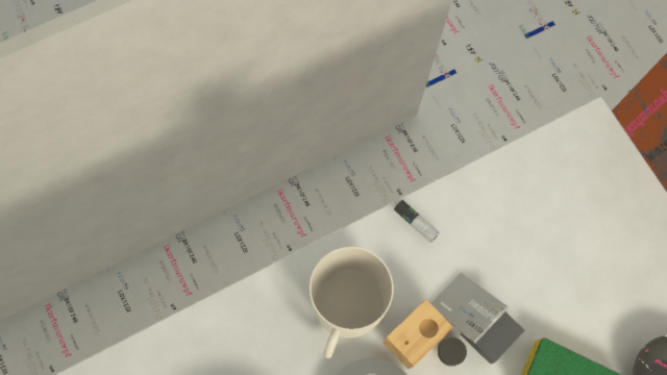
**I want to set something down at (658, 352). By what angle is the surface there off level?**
38°

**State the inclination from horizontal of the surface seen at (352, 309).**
0°

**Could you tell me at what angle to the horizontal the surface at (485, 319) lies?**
29°

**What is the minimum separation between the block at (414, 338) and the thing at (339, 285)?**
1.9 cm

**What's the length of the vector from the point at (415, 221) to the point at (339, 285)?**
12.9 cm

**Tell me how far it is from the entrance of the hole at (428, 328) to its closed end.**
1.1 cm

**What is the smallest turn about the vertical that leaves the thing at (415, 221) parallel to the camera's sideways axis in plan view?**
43°

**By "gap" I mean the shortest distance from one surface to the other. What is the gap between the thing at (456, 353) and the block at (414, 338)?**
0.5 cm

